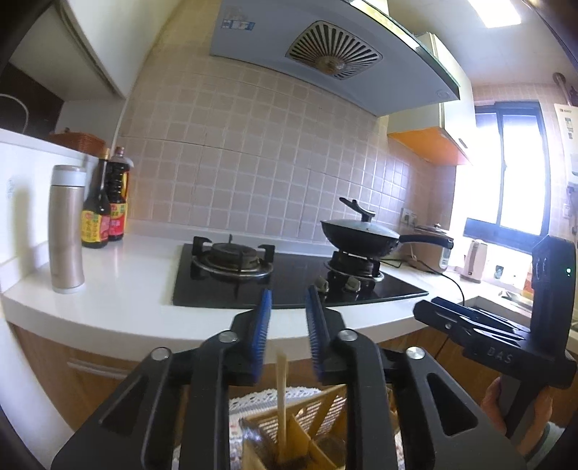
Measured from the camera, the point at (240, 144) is 77.9 cm away.
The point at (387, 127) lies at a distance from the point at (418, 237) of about 82.4 cm.
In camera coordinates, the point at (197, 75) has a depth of 63.7 cm.
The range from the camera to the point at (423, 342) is 54.8 cm.
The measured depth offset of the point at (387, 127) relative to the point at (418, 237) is 50.5 cm.
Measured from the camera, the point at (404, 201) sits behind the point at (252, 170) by 36.7 cm.
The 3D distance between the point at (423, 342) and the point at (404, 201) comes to 88.6 cm.
